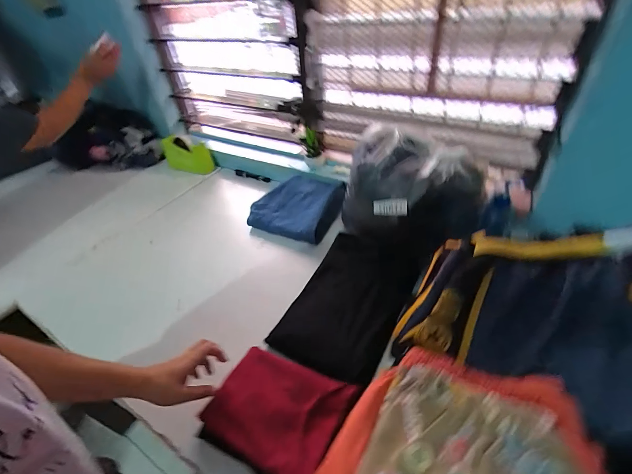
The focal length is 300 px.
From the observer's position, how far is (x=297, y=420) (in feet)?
1.43

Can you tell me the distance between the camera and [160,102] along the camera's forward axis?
1071 mm

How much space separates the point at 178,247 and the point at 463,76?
875 millimetres

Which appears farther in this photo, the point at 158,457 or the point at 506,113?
the point at 158,457

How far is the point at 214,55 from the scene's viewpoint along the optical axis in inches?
37.12

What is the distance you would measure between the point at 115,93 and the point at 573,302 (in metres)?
1.39

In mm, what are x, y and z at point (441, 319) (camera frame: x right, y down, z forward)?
(160, 106, 387)

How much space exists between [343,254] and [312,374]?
268 mm

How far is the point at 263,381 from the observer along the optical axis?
482 mm

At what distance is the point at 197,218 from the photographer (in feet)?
2.96

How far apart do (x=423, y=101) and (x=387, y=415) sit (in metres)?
0.83

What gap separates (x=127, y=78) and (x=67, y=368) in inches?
40.78

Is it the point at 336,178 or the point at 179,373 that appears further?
the point at 336,178

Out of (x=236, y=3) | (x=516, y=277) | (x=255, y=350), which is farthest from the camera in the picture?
(x=236, y=3)

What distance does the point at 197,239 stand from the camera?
2.809 ft

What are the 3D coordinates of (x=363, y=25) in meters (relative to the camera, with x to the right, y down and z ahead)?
(0.112, -0.503, 0.718)

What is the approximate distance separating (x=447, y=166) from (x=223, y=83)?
3.258ft

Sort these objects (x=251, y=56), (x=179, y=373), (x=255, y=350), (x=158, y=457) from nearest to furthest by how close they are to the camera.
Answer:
(x=179, y=373)
(x=255, y=350)
(x=251, y=56)
(x=158, y=457)

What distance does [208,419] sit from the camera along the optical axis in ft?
1.50

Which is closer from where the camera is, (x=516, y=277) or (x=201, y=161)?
(x=516, y=277)

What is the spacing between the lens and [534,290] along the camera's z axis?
36.3cm

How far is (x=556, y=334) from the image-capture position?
34.1 cm

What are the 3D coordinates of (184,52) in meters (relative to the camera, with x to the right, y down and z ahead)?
(-0.416, -0.585, 0.962)
